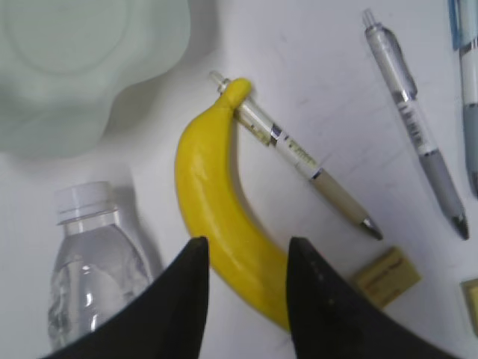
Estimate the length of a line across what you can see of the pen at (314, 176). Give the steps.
Physical span ≈ 11.8 cm
Endpoints: (240, 106), (380, 239)
Span in the image = √((380 - 240)² + (239 - 106)²) = 193 px
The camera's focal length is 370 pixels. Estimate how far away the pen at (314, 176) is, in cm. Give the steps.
Distance from the camera = focal length × physical span / span in the image = 370 × 11.8 / 193 = 22.6 cm
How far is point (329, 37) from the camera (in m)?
0.23
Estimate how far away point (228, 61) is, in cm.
24.1
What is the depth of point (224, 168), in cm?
21.6
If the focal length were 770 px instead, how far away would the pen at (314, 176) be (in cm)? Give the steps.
Distance from the camera = focal length × physical span / span in the image = 770 × 11.8 / 193 = 47.1 cm
